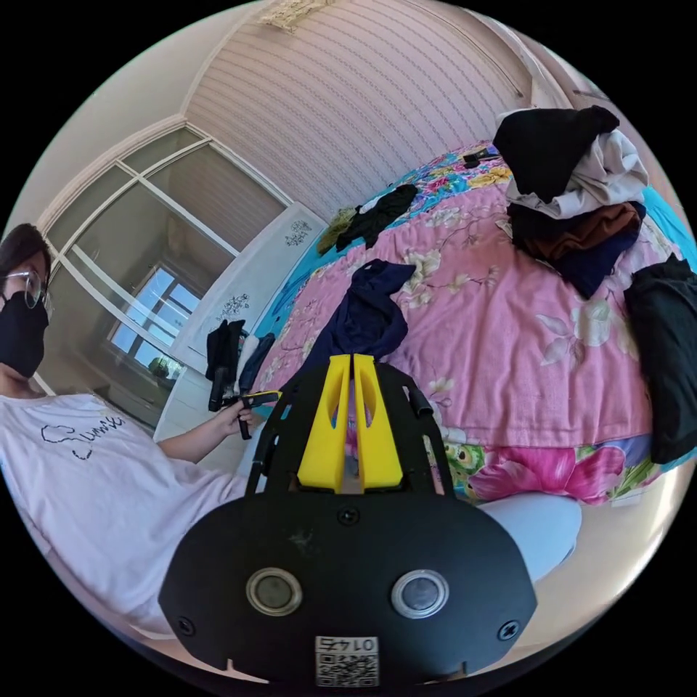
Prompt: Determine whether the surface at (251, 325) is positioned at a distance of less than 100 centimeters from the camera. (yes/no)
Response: no

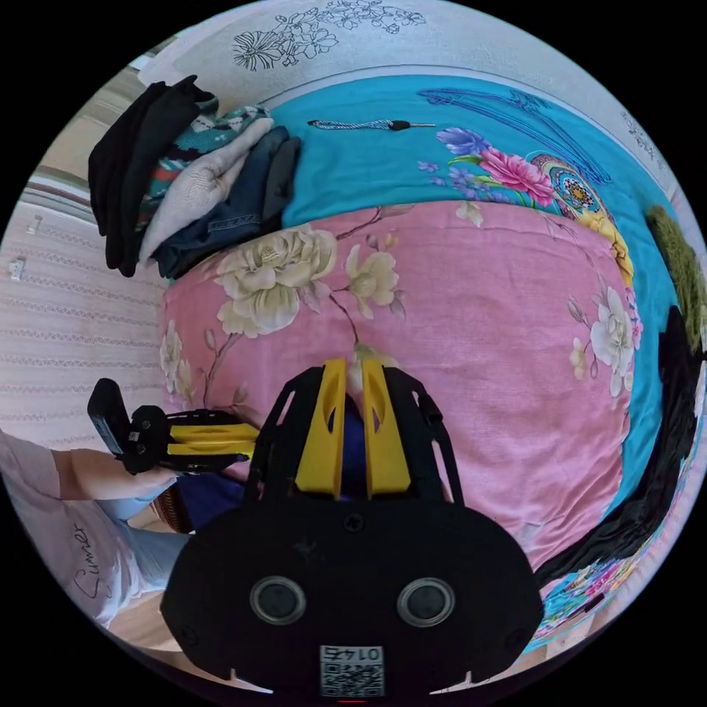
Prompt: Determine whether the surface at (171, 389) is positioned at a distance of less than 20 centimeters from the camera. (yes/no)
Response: no

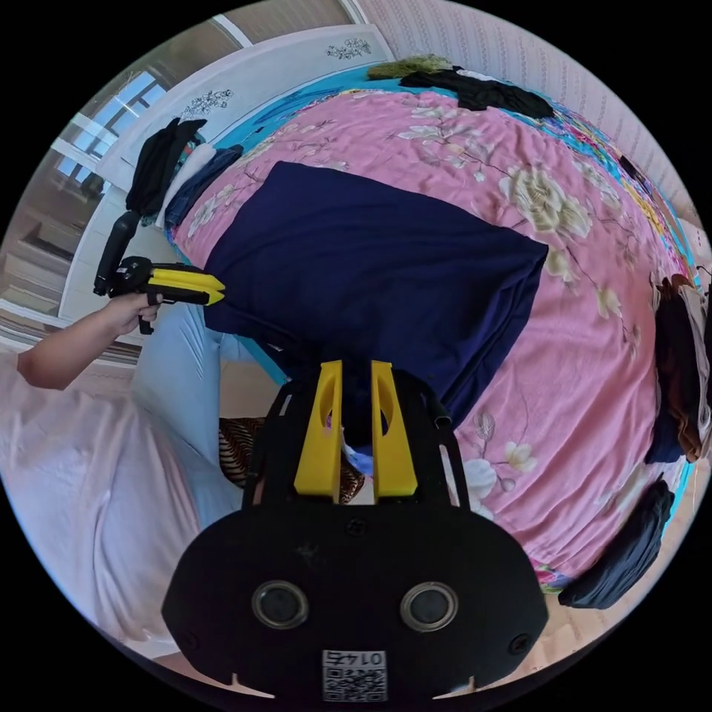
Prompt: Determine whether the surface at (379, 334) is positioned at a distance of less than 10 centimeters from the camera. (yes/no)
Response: no

